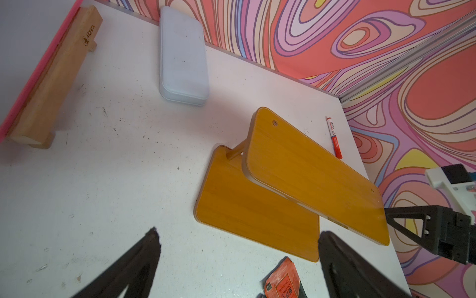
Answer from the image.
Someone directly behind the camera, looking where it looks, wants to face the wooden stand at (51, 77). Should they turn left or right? left
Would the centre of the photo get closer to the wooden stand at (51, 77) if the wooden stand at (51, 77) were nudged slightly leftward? no
